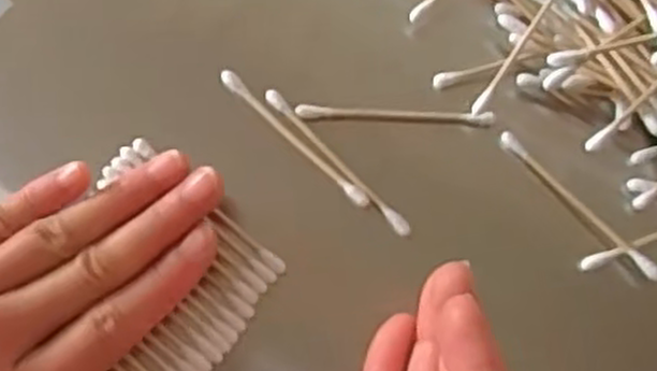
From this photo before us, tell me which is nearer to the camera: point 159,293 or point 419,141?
point 159,293

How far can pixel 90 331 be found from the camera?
0.904 ft

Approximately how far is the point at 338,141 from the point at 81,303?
10.9 cm

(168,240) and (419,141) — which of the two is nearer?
(168,240)

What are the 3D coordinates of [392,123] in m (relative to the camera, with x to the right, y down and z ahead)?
(0.024, -0.023, 0.314)

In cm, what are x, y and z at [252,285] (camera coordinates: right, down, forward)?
(-2.6, 3.4, 29.4)

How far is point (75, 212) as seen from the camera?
0.942 feet

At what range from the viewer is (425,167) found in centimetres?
33.0

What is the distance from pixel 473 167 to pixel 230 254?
3.90 inches

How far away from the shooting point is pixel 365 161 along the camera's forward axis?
1.084 feet

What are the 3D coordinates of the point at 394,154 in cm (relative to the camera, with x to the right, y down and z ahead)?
(2.5, -1.2, 32.7)

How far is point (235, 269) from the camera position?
295 millimetres

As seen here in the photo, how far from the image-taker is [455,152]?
1.056ft

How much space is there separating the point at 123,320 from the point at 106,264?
2.0cm

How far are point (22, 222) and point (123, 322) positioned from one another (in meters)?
0.05

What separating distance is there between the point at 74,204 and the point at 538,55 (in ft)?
0.56

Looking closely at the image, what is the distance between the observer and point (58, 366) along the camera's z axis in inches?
10.67

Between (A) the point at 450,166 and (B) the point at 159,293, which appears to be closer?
(B) the point at 159,293

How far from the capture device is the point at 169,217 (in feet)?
0.94

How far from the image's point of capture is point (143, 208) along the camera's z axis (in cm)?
28.9

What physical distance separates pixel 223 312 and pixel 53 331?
0.06 meters
